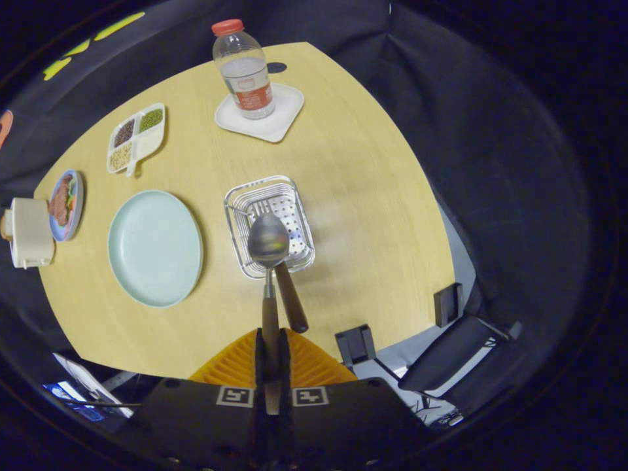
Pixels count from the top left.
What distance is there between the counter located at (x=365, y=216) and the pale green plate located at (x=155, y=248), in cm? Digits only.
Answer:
33.0
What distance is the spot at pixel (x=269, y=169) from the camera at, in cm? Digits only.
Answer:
29.0
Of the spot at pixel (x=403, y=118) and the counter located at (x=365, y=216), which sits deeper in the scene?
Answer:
spot at pixel (x=403, y=118)
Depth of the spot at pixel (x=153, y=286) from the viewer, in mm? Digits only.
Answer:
263
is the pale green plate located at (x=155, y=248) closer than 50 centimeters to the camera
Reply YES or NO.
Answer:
YES
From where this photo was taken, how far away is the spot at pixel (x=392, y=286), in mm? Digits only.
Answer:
292
